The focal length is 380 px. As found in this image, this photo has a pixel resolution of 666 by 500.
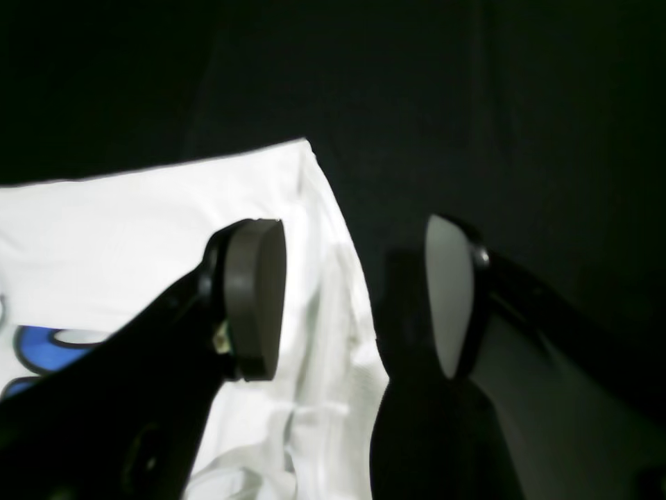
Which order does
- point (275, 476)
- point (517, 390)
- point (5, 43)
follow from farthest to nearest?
point (5, 43), point (275, 476), point (517, 390)

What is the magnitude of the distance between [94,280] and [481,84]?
0.31 meters

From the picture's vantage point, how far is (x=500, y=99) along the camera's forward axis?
29.5cm

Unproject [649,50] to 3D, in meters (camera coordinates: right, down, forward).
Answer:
(0.281, -0.177, 0.321)

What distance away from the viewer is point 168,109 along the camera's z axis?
0.28m

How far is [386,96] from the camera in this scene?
292 mm

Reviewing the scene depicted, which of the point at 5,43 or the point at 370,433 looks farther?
the point at 5,43

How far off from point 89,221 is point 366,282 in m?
0.18

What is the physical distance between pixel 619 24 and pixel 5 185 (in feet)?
1.67

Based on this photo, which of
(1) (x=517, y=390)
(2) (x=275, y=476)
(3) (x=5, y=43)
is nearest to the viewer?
(1) (x=517, y=390)

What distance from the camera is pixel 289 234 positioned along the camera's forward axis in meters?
0.25

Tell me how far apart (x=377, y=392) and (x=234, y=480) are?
0.290ft

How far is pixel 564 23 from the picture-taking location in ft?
1.08

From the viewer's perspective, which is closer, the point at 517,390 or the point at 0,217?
the point at 517,390

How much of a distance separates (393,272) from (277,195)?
0.09 meters

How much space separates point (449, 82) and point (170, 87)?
0.703ft

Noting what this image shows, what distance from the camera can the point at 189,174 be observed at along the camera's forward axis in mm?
263

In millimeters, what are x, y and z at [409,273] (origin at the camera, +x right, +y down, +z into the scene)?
(50, 15, 244)

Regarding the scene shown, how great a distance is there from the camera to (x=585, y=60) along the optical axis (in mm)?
313

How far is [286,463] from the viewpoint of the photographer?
0.21 m

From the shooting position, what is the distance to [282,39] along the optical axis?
30.7cm

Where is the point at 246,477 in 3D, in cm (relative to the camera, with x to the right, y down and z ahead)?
(-4.6, 12.0, 20.3)

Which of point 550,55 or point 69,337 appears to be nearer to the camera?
point 69,337
